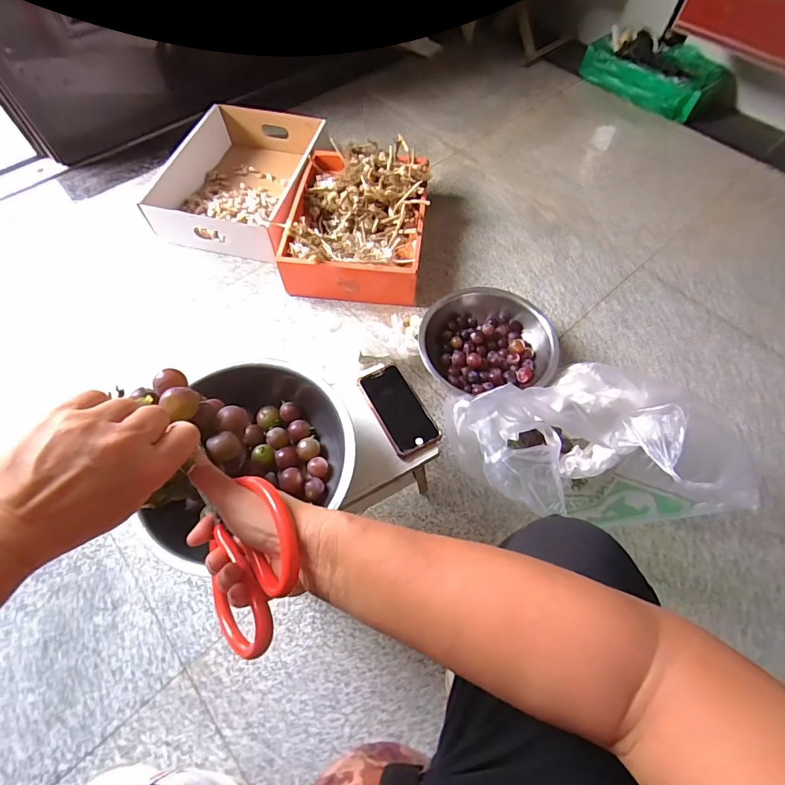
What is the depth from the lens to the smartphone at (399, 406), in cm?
59.9
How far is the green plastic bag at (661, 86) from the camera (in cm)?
133.3
